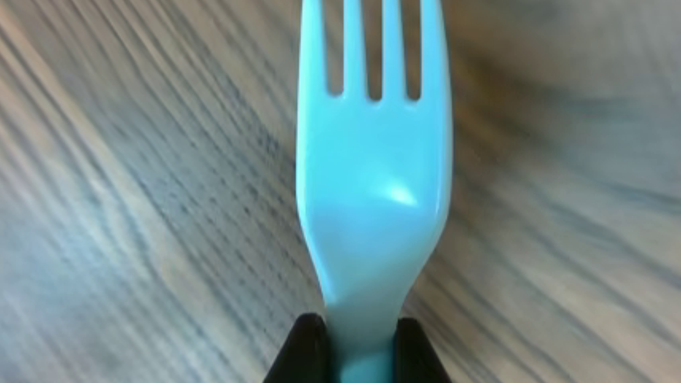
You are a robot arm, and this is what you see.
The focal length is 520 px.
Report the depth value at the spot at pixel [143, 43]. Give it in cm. 13.7 cm
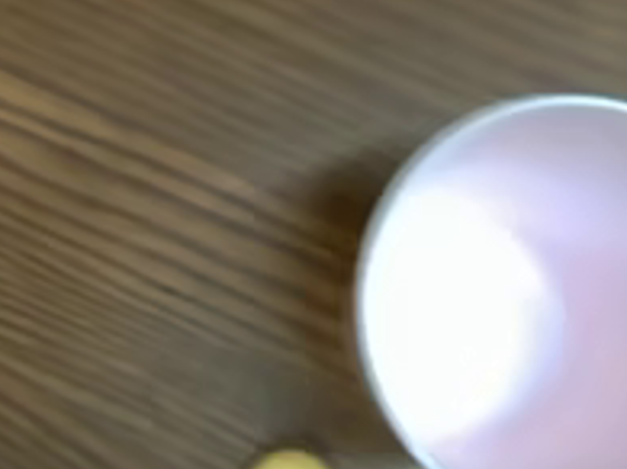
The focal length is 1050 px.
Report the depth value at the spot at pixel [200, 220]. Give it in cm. 27.0 cm
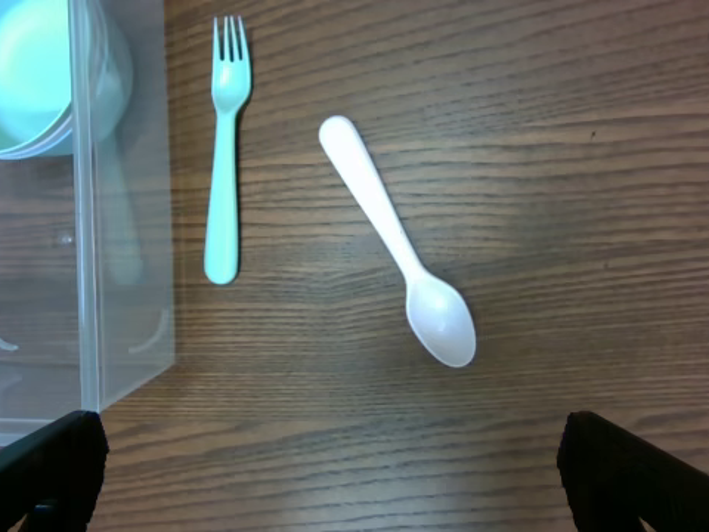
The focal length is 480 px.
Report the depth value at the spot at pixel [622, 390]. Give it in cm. 27.0 cm
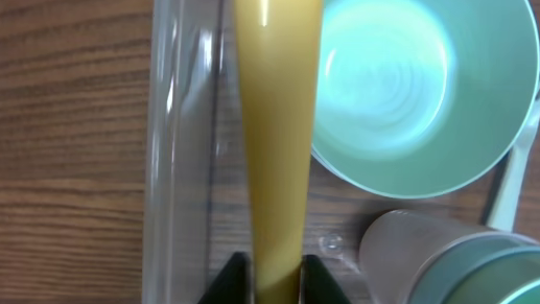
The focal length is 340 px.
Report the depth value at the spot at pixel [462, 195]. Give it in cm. 22.3 cm
